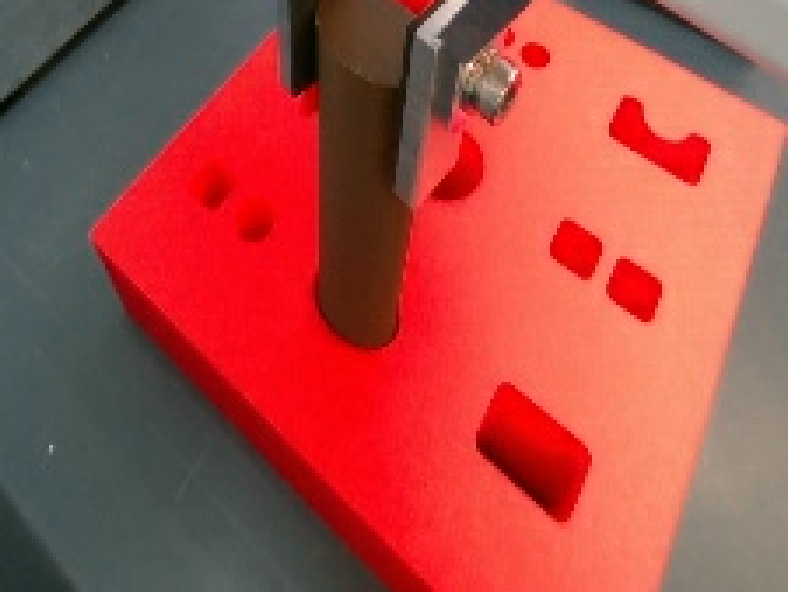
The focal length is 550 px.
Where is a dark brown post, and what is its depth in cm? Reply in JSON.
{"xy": [358, 159], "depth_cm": 15.4}
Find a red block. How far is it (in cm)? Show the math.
Position in the image: (299, 352)
Opposite edges: (307, 496), (715, 88)
Size in pixels = √((715 − 307)² + (496 − 88)²) = 577 px
Actual size ≈ 23.9 cm
Depth = focal length × actual size ÷ size in pixels = 550 × 23.9 ÷ 577 = 22.8 cm
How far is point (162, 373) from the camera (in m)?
0.259
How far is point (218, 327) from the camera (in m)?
0.214
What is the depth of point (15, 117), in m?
0.339
